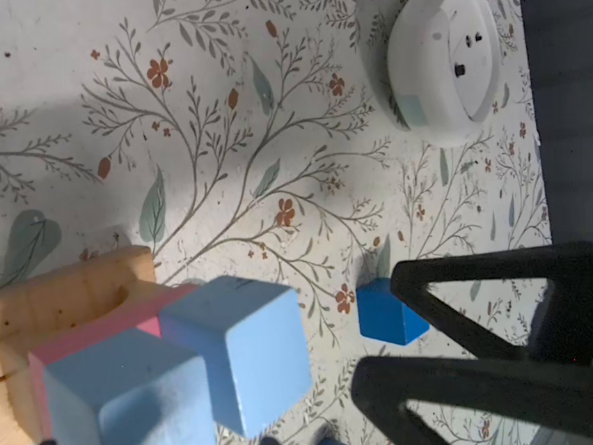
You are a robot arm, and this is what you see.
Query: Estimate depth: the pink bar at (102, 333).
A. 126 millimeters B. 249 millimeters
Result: A
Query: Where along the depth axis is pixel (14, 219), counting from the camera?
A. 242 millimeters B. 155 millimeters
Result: B
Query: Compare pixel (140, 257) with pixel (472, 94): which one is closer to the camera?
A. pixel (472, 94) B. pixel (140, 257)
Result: B
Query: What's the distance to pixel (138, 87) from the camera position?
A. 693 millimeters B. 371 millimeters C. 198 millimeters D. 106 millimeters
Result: C
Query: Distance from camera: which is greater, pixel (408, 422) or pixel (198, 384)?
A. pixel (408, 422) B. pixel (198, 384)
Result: A
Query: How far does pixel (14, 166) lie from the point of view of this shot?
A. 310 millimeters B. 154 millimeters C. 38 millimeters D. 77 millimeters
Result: B
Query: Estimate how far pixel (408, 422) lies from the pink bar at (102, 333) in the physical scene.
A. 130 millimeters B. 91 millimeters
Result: B
